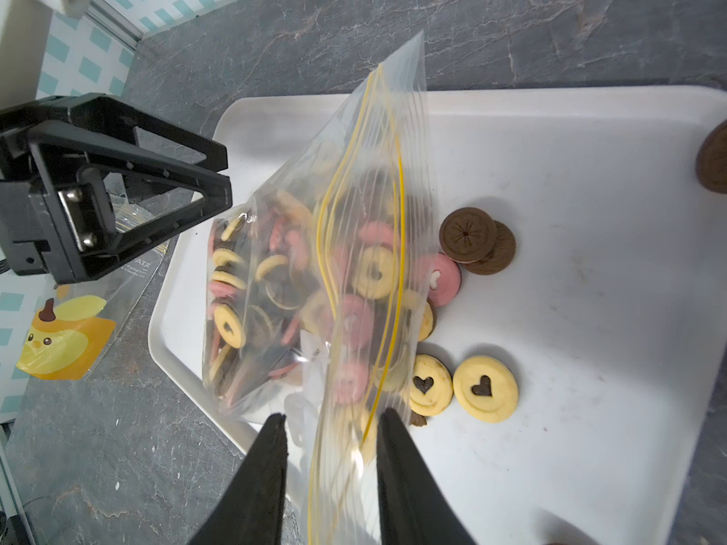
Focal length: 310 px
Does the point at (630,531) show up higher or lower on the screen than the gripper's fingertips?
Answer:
lower
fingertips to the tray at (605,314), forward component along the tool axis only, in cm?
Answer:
5.9 centimeters
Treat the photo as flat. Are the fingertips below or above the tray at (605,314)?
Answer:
below
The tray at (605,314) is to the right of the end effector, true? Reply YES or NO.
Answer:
YES
